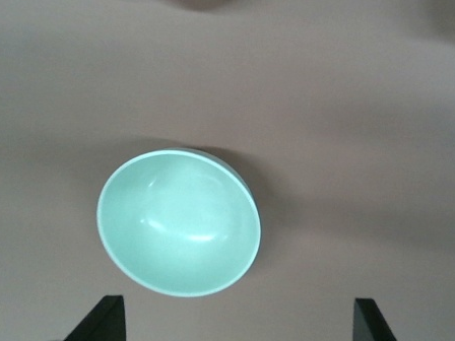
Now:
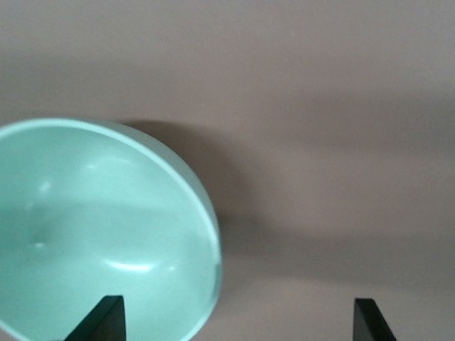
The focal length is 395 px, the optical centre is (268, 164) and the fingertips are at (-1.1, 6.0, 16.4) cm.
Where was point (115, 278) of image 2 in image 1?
[189, 244]
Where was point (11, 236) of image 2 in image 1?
[131, 217]
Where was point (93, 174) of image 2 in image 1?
[181, 177]
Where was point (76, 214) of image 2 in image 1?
[169, 202]
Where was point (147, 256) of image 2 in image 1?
[210, 230]
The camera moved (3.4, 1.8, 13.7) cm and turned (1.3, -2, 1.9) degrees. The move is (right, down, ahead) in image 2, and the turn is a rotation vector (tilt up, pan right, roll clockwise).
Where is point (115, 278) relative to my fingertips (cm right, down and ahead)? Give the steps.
Match in image 1: (189, 244)
Lens distortion: small
With the camera's turn undone = (189, 244) rotated by (-1.3, 2, -1.9) degrees = (206, 255)
Parallax in x = 206 − 115 = 91 px
Pixels from centre = 206 − 268 = -62 px
Depth = (focal length × move right − pixels from centre × move ahead) / parallax = (395 × 3.4 − (-62) × 13.7) / 91 = (1343 − (-849.4)) / 91 = 2192.4 / 91 = 24.1 cm
Right of the camera ≈ -9.4 cm
Down from the camera ≈ 7.1 cm
From the fingertips = (right, down, depth) − fingertips = (-9.4, 7.1, 24.1) − (-1.1, 6.0, 16.4) = (-8.3, 1.1, 7.7) cm
Between the fingers? no
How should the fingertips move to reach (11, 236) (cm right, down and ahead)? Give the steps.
Match in image 1: (131, 217)
Lens distortion: small
With the camera's turn undone = (131, 217) rotated by (-1.3, 2, -1.9) degrees = (148, 230)
Parallax in x = 148 − 11 = 137 px
Pixels from centre = 148 − 268 = -120 px
Depth = (focal length × move right − pixels from centre × move ahead) / parallax = (395 × 3.4 − (-120) × 13.7) / 137 = (1343 − (-1644)) / 137 = 2987 / 137 = 21.8 cm
Right of the camera ≈ -14.4 cm
Down from the camera ≈ 4.1 cm
From the fingertips = (right, down, depth) − fingertips = (-14.4, 4.1, 21.8) − (-1.1, 6.0, 16.4) = (-13.3, -1.9, 5.4) cm
Between the fingers? no
